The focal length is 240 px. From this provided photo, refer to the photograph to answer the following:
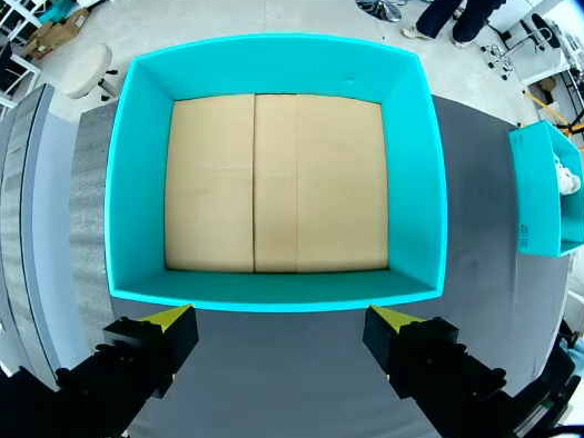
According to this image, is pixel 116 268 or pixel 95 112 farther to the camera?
pixel 95 112

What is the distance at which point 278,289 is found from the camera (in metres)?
0.255

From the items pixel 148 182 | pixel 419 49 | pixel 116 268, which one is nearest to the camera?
pixel 116 268

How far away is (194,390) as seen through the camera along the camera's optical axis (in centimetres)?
33.5

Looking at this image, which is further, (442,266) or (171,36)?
(171,36)

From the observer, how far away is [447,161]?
0.360 metres

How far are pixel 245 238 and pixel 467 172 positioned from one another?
43.3 centimetres

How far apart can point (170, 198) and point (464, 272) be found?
546mm

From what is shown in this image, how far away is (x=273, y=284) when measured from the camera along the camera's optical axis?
279 millimetres

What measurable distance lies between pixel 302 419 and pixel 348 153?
507 mm

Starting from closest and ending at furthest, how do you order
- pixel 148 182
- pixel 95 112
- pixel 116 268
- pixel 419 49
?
pixel 116 268
pixel 148 182
pixel 95 112
pixel 419 49

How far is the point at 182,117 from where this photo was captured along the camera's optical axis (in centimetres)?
33.4

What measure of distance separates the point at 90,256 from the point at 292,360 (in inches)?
16.83

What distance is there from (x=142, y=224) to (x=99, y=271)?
7.83 inches

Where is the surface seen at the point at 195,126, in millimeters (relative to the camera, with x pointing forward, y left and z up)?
(335, 154, 150)

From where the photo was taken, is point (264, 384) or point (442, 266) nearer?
point (442, 266)

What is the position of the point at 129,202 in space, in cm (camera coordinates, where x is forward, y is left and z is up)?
(23.9, 19.9, 2.0)

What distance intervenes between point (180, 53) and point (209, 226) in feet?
0.818

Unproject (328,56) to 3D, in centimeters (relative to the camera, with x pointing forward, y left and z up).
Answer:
(24.4, -4.9, 20.7)

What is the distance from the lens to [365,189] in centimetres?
34.8

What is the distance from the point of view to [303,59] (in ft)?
0.830

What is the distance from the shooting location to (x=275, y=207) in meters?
0.341

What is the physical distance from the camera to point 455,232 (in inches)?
14.14
